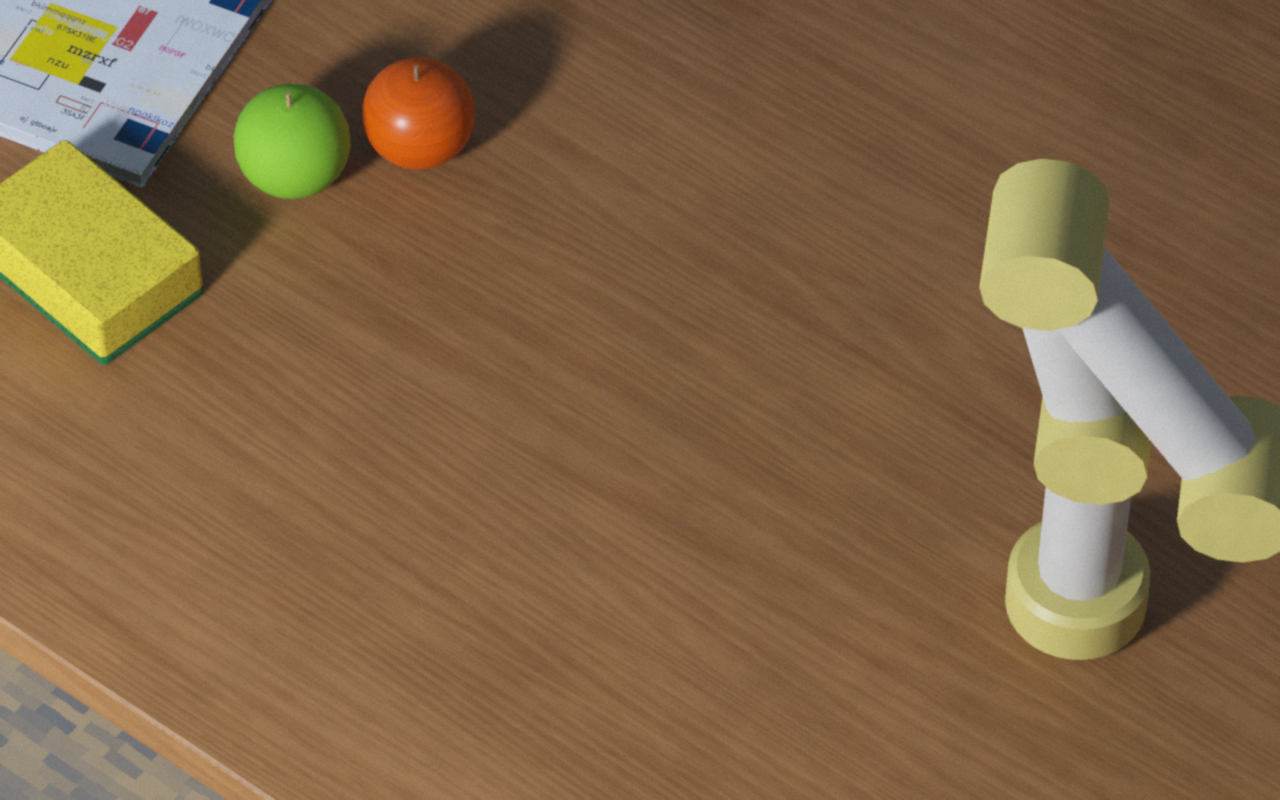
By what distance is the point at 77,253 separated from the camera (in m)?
2.794

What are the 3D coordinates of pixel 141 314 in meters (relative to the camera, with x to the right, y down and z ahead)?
(-0.266, -0.046, 2.791)

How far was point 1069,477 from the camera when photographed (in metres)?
2.565

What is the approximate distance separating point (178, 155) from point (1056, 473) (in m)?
0.587

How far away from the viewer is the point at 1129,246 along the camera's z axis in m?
2.847

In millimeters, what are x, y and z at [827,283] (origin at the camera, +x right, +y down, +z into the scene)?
(102, -63, 2831)

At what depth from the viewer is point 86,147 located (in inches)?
113.18

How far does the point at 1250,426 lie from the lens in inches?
99.49

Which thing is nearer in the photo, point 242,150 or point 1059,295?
point 1059,295

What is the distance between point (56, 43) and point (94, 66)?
0.028m

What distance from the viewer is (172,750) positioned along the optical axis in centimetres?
266.4

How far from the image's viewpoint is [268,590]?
2.707m

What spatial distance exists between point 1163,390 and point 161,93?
0.677m

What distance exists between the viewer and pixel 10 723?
3678mm

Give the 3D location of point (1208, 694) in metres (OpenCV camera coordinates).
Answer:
(0.290, 0.150, 2.667)

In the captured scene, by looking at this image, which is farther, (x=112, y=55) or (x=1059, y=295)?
(x=112, y=55)

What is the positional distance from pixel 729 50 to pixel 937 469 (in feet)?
1.025

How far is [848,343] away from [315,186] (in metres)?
0.303

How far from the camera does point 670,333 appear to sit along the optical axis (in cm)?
281.0

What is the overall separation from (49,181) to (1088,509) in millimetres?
613
